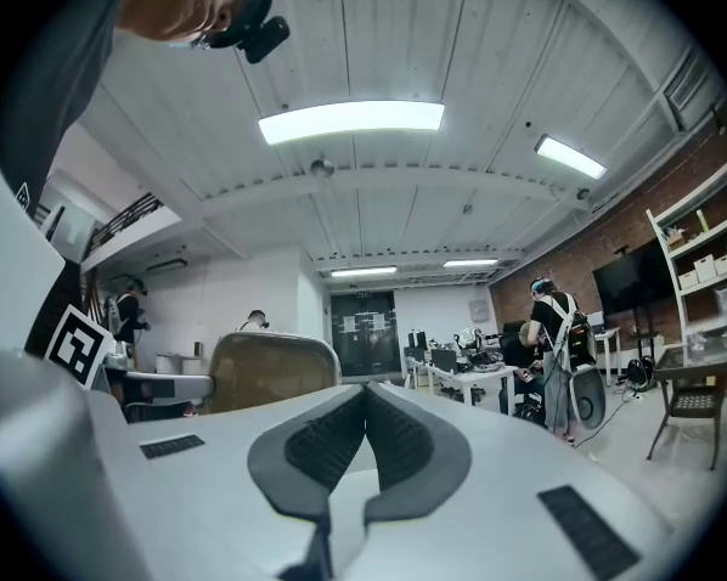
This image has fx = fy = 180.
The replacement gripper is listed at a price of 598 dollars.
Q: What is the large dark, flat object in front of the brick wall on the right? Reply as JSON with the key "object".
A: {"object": "a flat screen on a stand"}
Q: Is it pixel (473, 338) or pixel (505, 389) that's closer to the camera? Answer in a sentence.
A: That's pixel (505, 389).
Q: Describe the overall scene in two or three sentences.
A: This is a wide fisheye view of an indoor workspace with a white ribbed ceiling, bright ceiling lights and a brick wall on one side. Several people are working around the room near cluttered tables, shelves and equipment. In the foreground, a dark two-fingered gripper sits over a pale surface.
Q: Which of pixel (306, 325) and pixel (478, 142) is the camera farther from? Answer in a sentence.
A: Pixel (306, 325) is deeper.
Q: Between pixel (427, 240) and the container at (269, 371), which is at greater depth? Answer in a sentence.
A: I'd go with pixel (427, 240).
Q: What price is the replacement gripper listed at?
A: 598 dollars
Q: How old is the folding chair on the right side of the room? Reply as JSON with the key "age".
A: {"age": "can't tell from the photo"}
